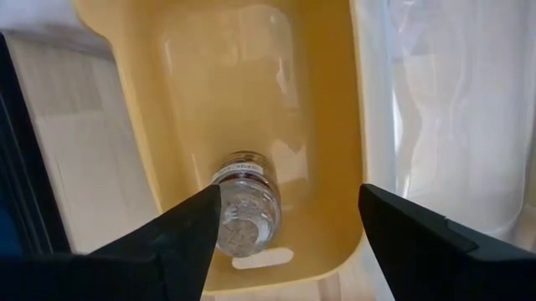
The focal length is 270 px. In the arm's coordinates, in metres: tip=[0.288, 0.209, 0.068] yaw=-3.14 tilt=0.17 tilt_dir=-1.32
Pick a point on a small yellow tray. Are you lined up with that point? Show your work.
Small yellow tray: pixel (237, 67)
Where the gripper would land: (288, 159)
Offset right in the image ≈ -0.032 m
Offset up in the image ≈ 0.056 m
Image right, in the arm's axes = (cos(yaw), sin(yaw)) = (cos(-3.14), sin(-3.14)) = (-1.000, -0.002)
Image up, in the arm's axes = (-sin(yaw), cos(yaw)) = (0.002, -1.000)
Move = offset right * image right + offset up * image up = -0.032 * (-1.000, -0.002) + 0.056 * (0.002, -1.000) = (0.032, -0.056) m
Target = tip + move = (0.288, 0.209) + (0.032, -0.056) = (0.320, 0.153) m
Length of the move = sqrt(0.032^2 + (-0.056)^2) = 0.064 m
Lined up (within 0.02 m)? 0.064 >= 0.02, so no
